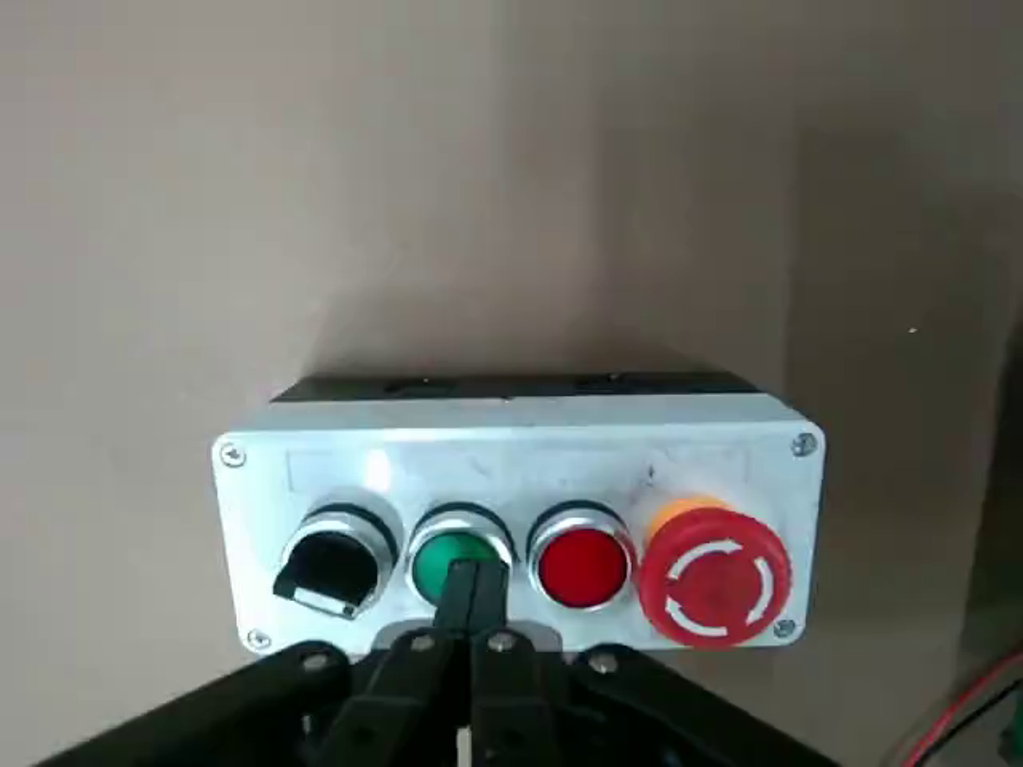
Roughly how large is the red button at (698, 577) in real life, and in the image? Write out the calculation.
Actual span ≈ 3.8 cm
Edges: (638, 577), (790, 577)
Span in the image = 790 − 638 = 152 px
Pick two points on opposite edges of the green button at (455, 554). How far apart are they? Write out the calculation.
Actual span ≈ 2.1 cm
Edges: (416, 584), (479, 538)
Span in the image = √((479 − 416)² + (584 − 538)²) = 78 px
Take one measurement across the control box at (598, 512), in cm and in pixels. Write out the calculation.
Actual span ≈ 16.8 cm
Edges: (220, 518), (816, 509)
Span in the image = √((816 − 220)² + (518 − 509)²) = 596 px
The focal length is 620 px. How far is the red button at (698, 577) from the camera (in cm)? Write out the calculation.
Distance from the camera = focal length × actual span ÷ span in the image = 620 × 3.8 ÷ 152 = 15.5 cm
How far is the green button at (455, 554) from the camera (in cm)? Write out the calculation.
Distance from the camera = focal length × actual span ÷ span in the image = 620 × 2.1 ÷ 78 = 16.7 cm
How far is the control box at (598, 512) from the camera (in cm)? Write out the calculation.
Distance from the camera = focal length × actual span ÷ span in the image = 620 × 16.8 ÷ 596 = 17.5 cm
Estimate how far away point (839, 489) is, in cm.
24.1
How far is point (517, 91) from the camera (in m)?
0.21
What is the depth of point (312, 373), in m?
0.23
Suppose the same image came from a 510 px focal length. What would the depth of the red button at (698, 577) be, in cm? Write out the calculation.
Distance from the camera = focal length × actual span ÷ span in the image = 510 × 3.8 ÷ 152 = 12.8 cm
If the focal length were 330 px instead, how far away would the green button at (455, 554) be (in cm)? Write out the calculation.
Distance from the camera = focal length × actual span ÷ span in the image = 330 × 2.1 ÷ 78 = 8.9 cm
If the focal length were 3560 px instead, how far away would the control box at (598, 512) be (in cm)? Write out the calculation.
Distance from the camera = focal length × actual span ÷ span in the image = 3560 × 16.8 ÷ 596 = 100.3 cm
